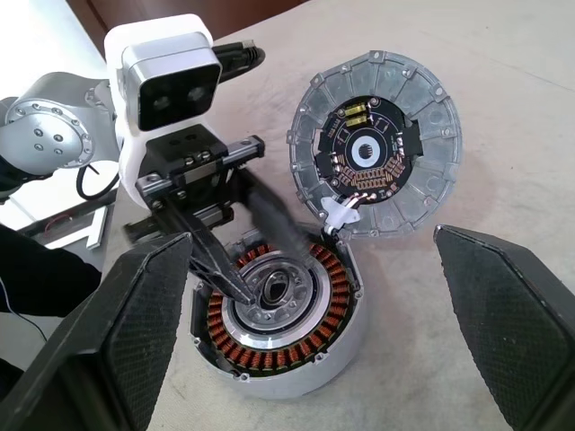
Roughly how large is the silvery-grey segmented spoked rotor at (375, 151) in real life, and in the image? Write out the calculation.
True size ≈ 8.6 cm
Edge pixels: (363, 56), (387, 236)
Size in the image = √((387 - 363)² + (236 - 56)²) = 182 px
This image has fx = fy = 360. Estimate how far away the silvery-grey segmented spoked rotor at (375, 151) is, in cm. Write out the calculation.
Depth = focal length · true size / size in the image = 360 · 8.6 / 182 = 17.0 cm
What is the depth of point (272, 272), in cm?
18.9
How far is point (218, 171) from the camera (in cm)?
19.5
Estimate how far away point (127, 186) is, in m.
0.20
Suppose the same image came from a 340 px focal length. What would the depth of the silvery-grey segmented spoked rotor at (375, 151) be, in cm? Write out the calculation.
Depth = focal length · true size / size in the image = 340 · 8.6 / 182 = 16.1 cm
